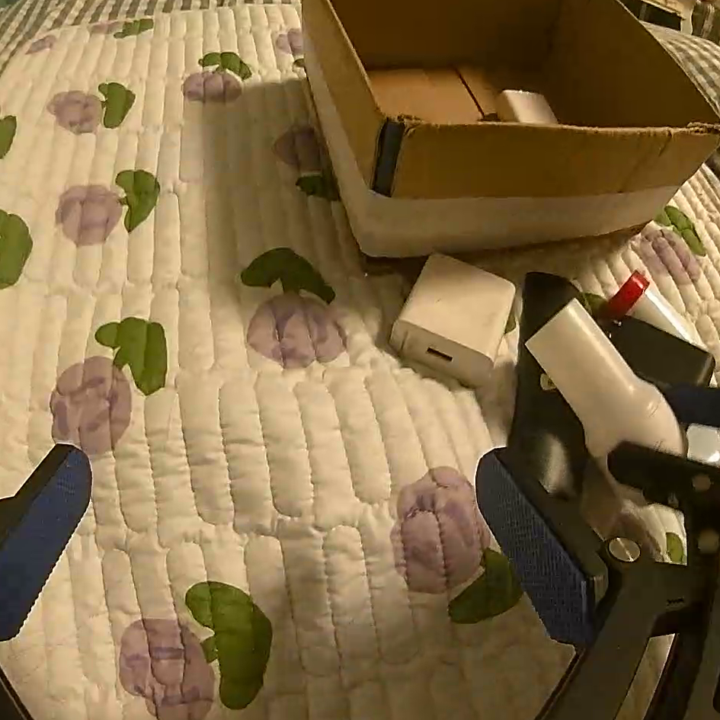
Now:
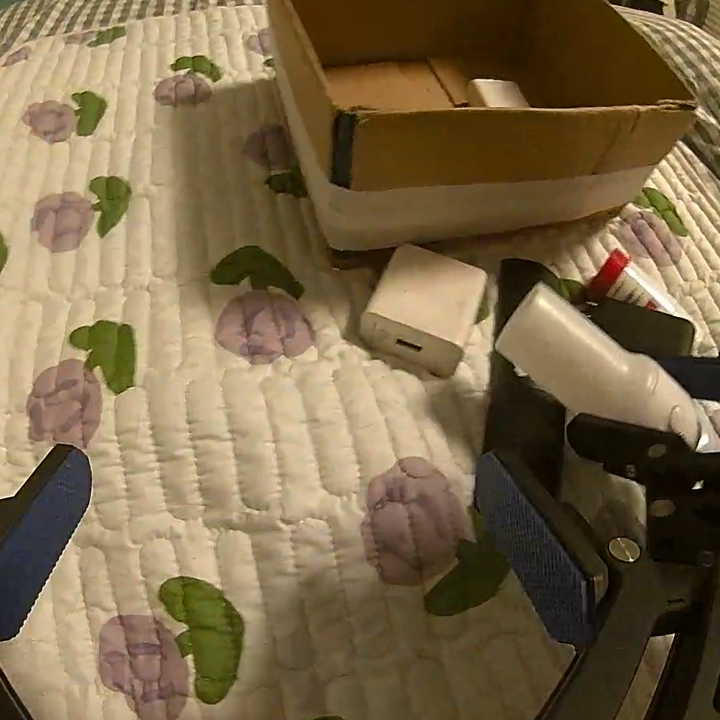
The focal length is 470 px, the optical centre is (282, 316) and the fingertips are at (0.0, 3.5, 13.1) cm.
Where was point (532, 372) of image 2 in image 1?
[560, 386]
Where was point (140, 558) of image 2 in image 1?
[167, 562]
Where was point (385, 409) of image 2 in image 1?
[416, 418]
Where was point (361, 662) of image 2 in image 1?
[387, 668]
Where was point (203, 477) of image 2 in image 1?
[234, 481]
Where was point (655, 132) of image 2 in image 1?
[683, 155]
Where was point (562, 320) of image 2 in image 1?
[585, 336]
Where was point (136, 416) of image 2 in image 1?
[167, 417]
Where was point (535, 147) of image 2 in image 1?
[566, 163]
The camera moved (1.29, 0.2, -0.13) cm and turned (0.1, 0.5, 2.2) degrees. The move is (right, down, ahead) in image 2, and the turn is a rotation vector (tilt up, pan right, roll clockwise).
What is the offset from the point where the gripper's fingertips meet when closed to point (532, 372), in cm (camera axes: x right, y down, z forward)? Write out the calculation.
Same point in image 1: (560, 386)
Lens distortion: too large to triangulate
Depth ~ 16.7 cm
Right of the camera ~ 10.0 cm
Down from the camera ~ 2.2 cm
Offset = (right, down, depth) - fingertips = (10.0, 2.2, 16.7) - (0.0, 3.5, 13.1) = (10.0, -1.3, 3.6) cm
If I closed now, would that point be between the fingertips? no
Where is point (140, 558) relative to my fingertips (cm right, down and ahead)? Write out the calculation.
Same point in image 1: (167, 562)
Lens distortion: too large to triangulate
Depth ~ 15.3 cm
Right of the camera ~ -5.3 cm
Down from the camera ~ 9.1 cm
Offset = (right, down, depth) - fingertips = (-5.3, 9.1, 15.3) - (0.0, 3.5, 13.1) = (-5.3, 5.6, 2.2) cm
If I closed now, would that point be between the fingertips? no
